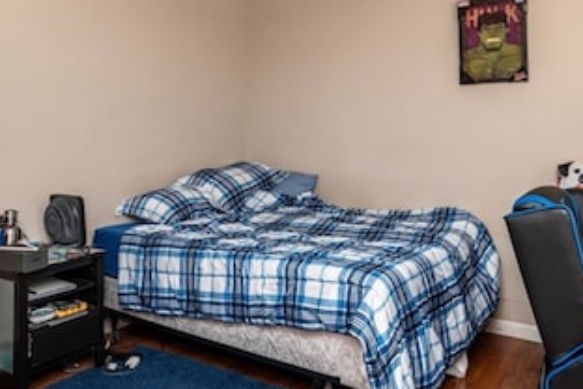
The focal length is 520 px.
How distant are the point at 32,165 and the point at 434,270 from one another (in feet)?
7.73

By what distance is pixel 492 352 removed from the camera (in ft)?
10.6

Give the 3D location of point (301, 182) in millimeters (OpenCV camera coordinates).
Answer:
(99, -118, 4118)

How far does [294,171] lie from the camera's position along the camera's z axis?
14.6 feet

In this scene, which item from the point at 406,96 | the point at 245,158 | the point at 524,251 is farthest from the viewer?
the point at 245,158

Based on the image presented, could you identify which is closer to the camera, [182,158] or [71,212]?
[71,212]

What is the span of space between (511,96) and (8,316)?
3.16 m

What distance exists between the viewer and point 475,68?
133 inches

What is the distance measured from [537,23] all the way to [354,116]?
1.50 metres

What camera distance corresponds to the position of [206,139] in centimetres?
431

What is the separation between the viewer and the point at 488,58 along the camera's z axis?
3.32m

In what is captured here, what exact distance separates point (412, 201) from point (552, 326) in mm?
2053

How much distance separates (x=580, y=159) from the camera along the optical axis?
10.2 feet

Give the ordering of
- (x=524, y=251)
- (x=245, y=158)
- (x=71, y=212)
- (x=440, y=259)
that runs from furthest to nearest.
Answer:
(x=245, y=158), (x=71, y=212), (x=440, y=259), (x=524, y=251)

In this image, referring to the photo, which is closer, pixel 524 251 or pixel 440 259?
pixel 524 251

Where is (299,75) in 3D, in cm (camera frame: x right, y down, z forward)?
(8, -102, 431)

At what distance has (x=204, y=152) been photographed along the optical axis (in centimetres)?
430

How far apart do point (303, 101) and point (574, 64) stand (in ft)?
6.89

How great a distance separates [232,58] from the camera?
14.7ft

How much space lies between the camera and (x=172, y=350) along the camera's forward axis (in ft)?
11.0

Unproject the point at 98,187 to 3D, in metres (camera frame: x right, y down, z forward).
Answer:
(-1.24, -0.07, 3.55)

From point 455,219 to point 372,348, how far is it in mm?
1256

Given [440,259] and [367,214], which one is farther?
[367,214]
